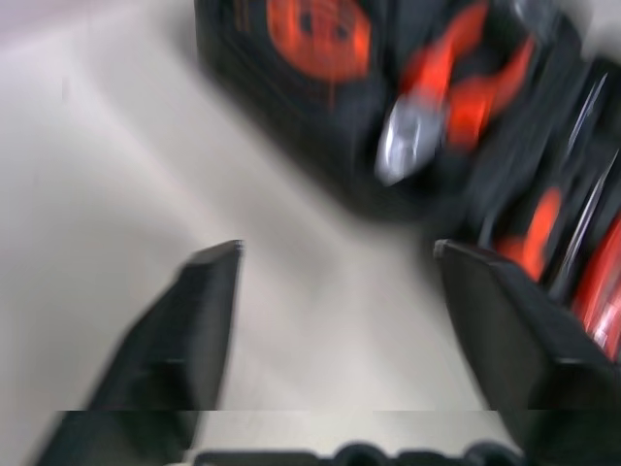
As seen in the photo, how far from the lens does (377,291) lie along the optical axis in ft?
0.46

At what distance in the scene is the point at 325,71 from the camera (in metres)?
0.15

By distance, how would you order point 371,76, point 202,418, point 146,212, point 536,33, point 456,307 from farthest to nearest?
1. point 536,33
2. point 371,76
3. point 146,212
4. point 456,307
5. point 202,418

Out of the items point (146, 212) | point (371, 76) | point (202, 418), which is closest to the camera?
point (202, 418)

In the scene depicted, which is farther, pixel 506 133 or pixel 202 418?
pixel 506 133

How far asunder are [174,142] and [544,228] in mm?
155

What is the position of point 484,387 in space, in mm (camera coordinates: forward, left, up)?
(77, -35, -31)

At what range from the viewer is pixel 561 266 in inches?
6.59

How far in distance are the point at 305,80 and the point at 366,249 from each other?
69 mm

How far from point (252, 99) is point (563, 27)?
204 mm

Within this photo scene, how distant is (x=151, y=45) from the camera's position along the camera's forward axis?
0.488 ft

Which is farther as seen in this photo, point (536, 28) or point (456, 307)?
point (536, 28)

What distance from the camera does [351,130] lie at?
0.472 feet

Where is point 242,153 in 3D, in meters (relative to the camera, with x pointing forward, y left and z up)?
(0.144, 0.026, 0.030)

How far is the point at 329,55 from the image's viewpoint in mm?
152

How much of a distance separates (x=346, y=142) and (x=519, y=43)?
0.466 ft

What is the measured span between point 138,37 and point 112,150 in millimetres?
52

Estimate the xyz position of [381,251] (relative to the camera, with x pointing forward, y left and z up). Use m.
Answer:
(0.147, -0.027, -0.007)

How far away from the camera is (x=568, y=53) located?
0.721 ft

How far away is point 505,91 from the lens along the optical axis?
18.2cm

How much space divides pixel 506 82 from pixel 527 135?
0.094ft

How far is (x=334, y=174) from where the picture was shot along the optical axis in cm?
14.7

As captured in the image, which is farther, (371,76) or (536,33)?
(536,33)
